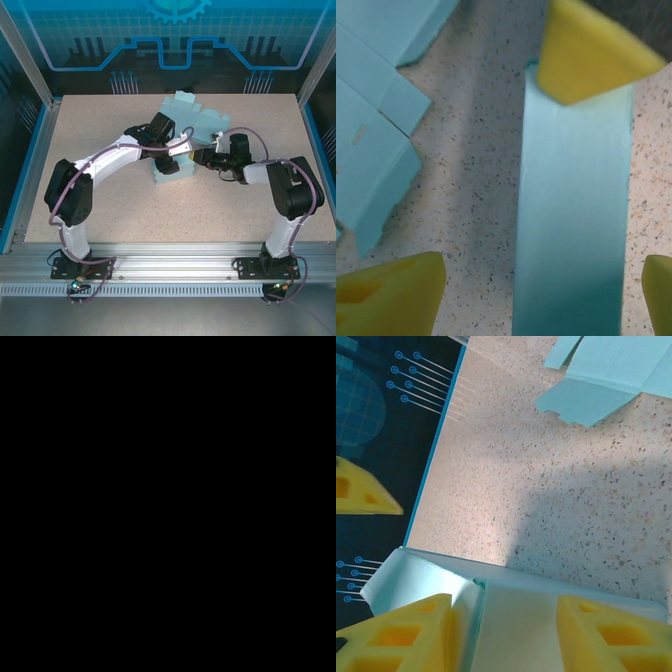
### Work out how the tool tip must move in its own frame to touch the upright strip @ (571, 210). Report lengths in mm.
10 mm to the right; 17 mm up; 10 mm forward

